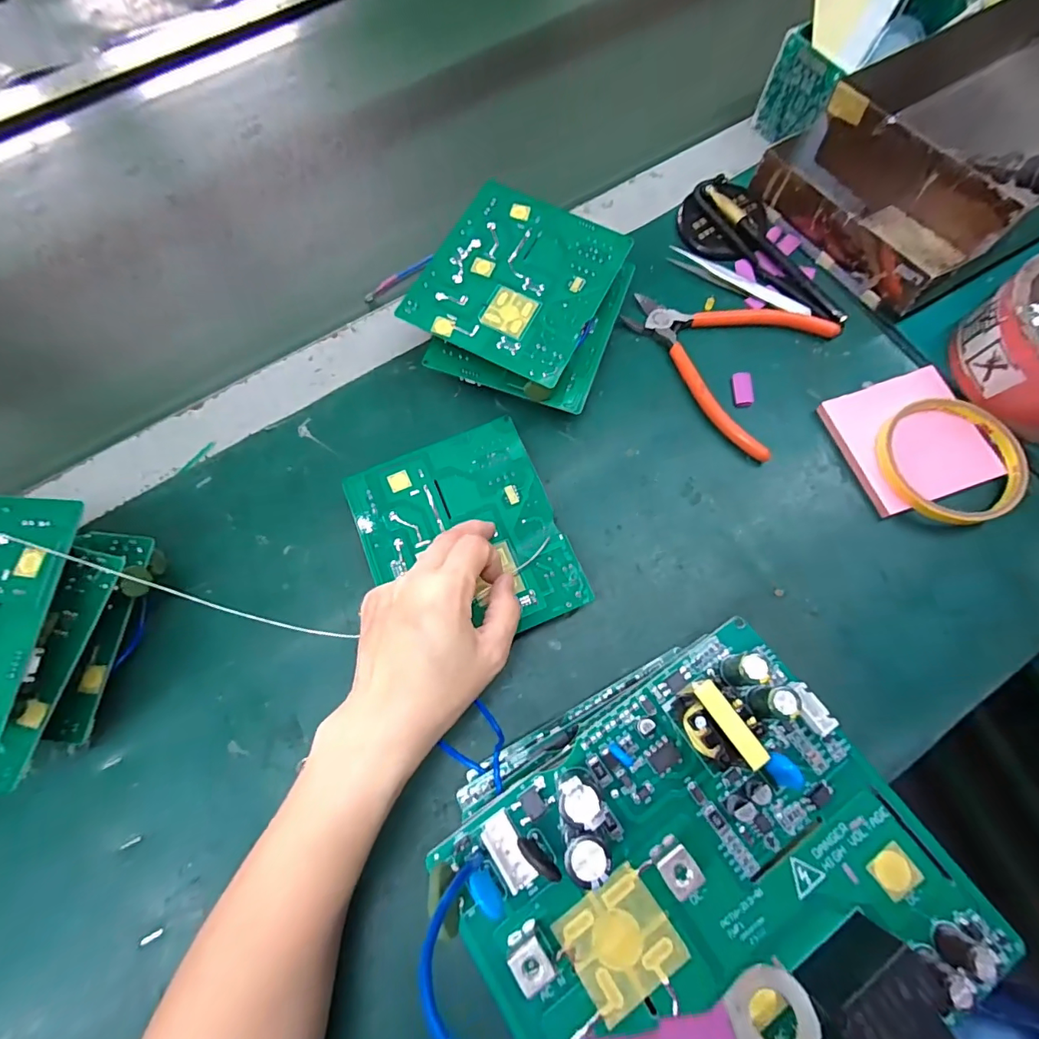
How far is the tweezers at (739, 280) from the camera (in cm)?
37.4
